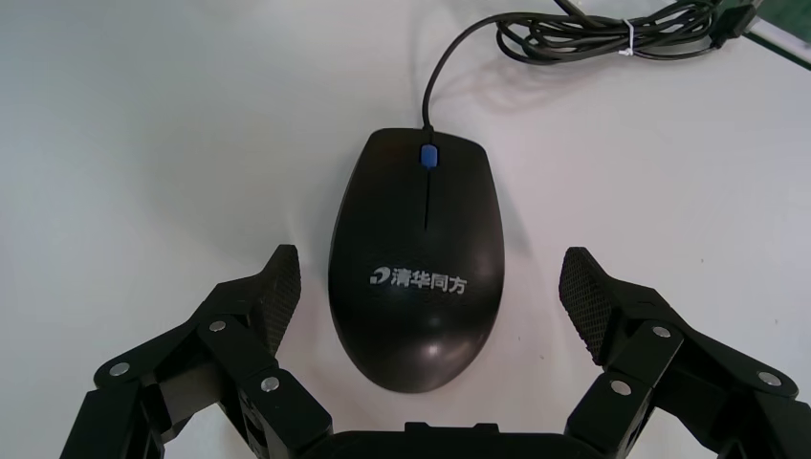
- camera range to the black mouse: 148 mm.
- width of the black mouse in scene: 63 mm.
